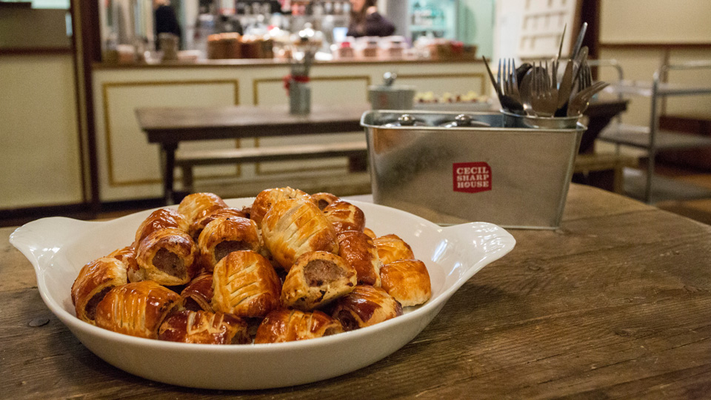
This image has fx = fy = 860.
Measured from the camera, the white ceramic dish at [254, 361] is 59 centimetres away.
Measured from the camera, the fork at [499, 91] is 93 centimetres away.
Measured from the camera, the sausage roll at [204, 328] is 60 centimetres away.
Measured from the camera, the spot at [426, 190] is 91 centimetres away.
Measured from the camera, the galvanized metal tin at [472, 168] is 89 centimetres away.
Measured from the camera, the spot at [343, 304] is 63 centimetres away.
